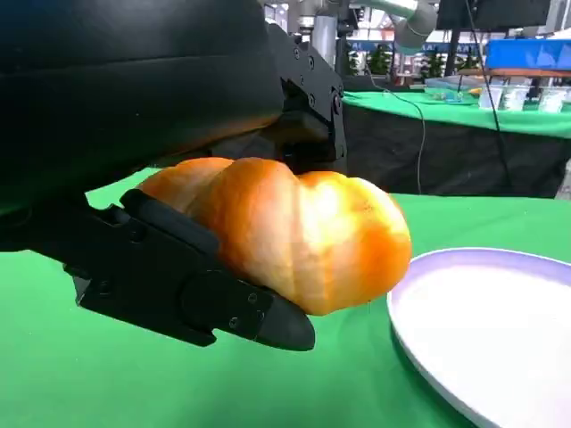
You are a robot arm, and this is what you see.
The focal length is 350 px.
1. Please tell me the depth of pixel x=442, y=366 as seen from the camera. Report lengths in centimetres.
approx. 21.2cm
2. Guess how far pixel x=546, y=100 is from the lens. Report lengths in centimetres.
approx. 88.5cm
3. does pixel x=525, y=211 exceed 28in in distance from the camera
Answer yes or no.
no
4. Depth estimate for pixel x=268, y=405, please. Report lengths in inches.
approx. 7.5in
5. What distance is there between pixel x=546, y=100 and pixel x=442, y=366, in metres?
approx. 0.957m
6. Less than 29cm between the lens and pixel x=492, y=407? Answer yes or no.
yes
